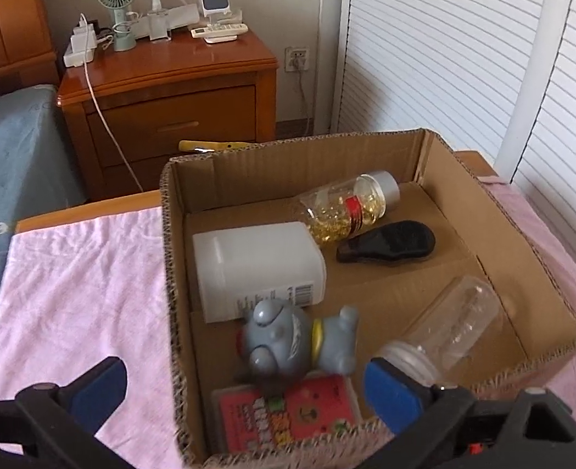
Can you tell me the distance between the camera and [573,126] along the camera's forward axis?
490 mm

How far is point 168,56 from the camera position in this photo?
827mm

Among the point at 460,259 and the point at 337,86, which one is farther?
the point at 337,86

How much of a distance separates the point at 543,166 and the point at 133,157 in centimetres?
82.8

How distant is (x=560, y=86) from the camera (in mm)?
492

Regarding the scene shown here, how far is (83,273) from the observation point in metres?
0.32

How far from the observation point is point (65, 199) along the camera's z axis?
0.75 meters

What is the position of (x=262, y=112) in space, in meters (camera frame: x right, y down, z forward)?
(-0.055, -0.284, 0.922)

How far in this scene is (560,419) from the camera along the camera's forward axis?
0.07m

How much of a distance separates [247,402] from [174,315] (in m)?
0.07

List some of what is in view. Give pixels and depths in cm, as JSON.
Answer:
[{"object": "red card pack", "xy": [289, 416], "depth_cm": 22.5}, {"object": "cardboard box", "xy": [520, 237], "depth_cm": 26.9}, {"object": "white bottle", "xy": [259, 268], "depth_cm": 26.0}]

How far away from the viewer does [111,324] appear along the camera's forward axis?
11.43 inches

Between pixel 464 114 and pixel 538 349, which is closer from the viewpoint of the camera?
pixel 538 349

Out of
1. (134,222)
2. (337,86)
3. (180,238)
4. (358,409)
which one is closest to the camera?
(358,409)

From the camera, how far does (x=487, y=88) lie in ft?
2.27

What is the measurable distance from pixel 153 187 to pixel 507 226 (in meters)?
0.84

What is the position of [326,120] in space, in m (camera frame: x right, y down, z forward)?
(0.144, -0.413, 1.442)

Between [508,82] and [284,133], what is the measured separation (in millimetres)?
921
